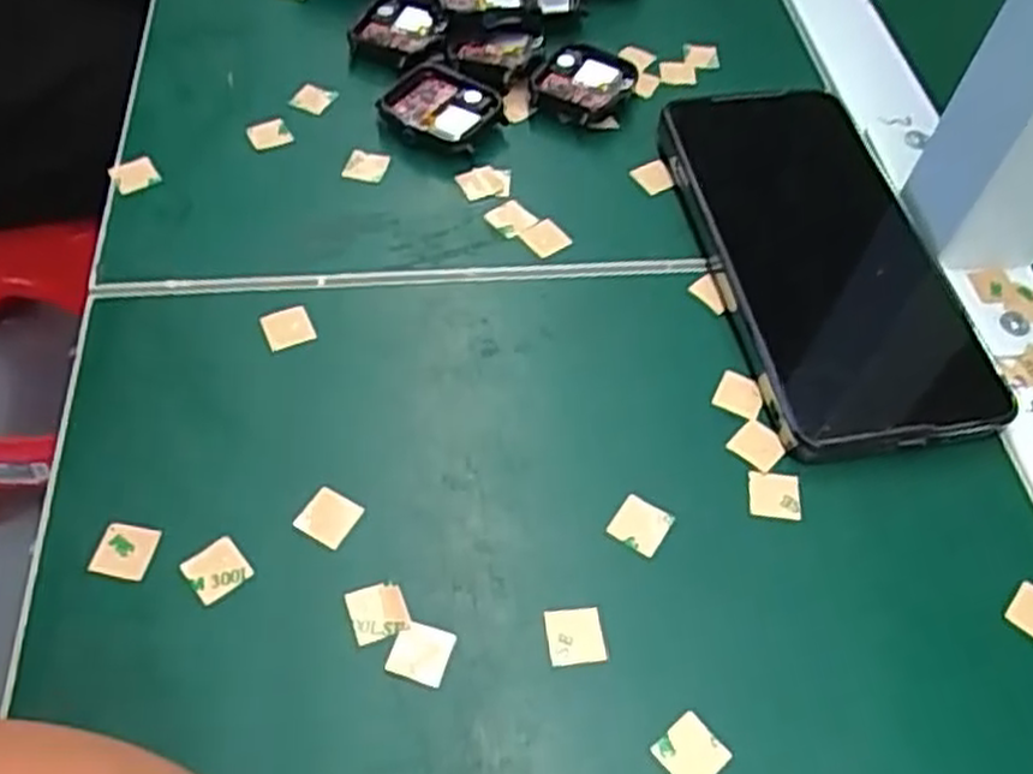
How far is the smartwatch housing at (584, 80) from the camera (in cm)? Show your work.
Opposite edges: (541, 65), (622, 105)
Real size ≈ 3.9 cm
Size in the image = √((622 − 541)² + (105 − 65)²) = 90 px
Focal length ≈ 890 px
Depth = focal length × real size / size in the image = 890 × 3.9 / 90 = 38.6 cm
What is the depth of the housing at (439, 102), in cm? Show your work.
Opposite edges: (392, 85), (486, 134)
Real size ≈ 4.3 cm
Size in the image = √((486 − 392)² + (134 − 85)²) = 106 px
Depth = focal length × real size / size in the image = 890 × 4.3 / 106 = 36.1 cm
